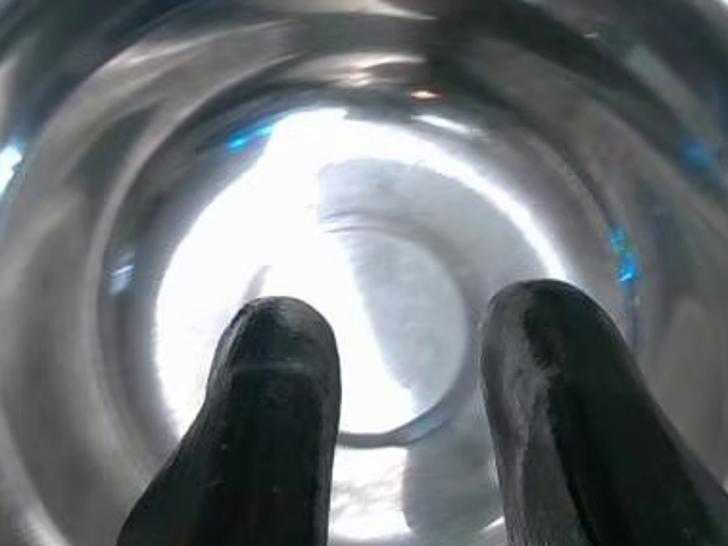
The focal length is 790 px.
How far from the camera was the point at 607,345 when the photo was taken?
84 millimetres

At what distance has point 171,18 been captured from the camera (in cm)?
13.4

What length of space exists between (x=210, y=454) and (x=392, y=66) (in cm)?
10.2

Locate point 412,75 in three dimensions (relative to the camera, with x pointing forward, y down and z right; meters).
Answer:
(0.152, -0.038, 0.009)

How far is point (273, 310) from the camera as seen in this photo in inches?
3.95

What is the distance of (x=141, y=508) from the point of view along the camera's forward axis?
2.61 inches

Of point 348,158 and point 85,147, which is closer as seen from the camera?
point 85,147

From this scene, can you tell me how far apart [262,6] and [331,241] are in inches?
1.75

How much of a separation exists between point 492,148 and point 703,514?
104 millimetres

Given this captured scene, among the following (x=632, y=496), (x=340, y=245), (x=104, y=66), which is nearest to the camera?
(x=632, y=496)

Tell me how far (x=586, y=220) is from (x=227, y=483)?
0.10m

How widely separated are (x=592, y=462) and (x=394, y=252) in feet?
0.29

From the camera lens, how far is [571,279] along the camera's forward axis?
149 millimetres

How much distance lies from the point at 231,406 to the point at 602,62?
0.10m

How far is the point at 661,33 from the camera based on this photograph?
13.2 cm

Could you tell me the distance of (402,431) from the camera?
141mm

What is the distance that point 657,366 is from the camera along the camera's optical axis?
0.14 meters

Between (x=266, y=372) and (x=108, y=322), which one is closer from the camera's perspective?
(x=266, y=372)

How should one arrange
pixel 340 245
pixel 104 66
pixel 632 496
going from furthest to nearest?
pixel 340 245 > pixel 104 66 > pixel 632 496

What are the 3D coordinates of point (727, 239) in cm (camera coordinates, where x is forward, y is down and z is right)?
(13.1, -0.6, 6.1)

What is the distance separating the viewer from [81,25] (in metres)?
0.12

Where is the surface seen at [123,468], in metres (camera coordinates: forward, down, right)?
(0.125, 0.032, -0.039)
